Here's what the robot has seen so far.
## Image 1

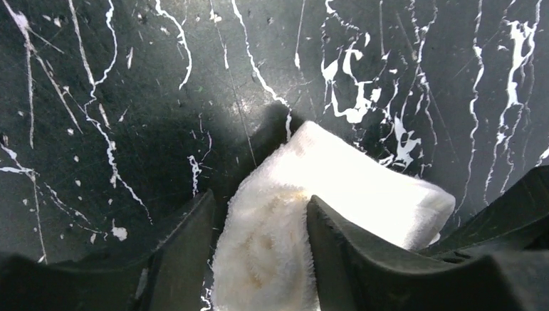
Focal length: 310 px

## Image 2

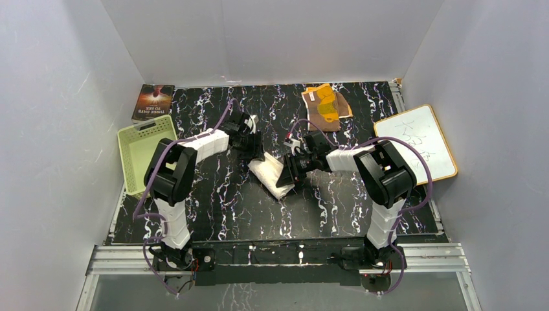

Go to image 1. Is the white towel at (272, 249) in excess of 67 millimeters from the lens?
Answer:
Yes.
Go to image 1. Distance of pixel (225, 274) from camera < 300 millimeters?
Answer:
Yes.
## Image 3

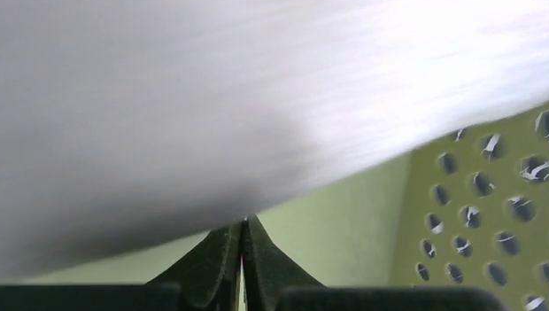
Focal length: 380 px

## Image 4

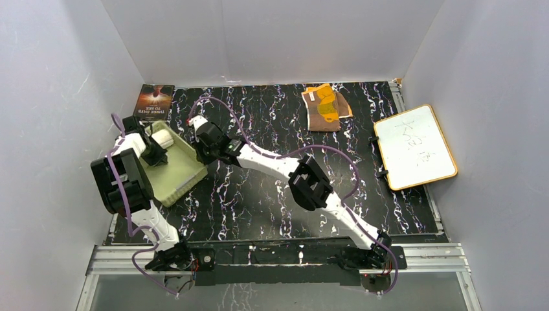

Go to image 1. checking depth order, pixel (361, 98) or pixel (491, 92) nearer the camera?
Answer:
Pixel (361, 98).
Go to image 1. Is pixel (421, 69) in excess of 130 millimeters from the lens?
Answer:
Yes.
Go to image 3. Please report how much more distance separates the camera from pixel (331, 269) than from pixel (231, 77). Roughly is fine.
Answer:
About 92 millimeters.
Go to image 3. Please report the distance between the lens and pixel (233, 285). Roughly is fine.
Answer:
About 76 millimeters.
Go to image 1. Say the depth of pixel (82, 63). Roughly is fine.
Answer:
About 106 millimeters.
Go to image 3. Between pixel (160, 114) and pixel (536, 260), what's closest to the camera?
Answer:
Pixel (160, 114).
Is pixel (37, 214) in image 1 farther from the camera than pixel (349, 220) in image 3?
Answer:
No.
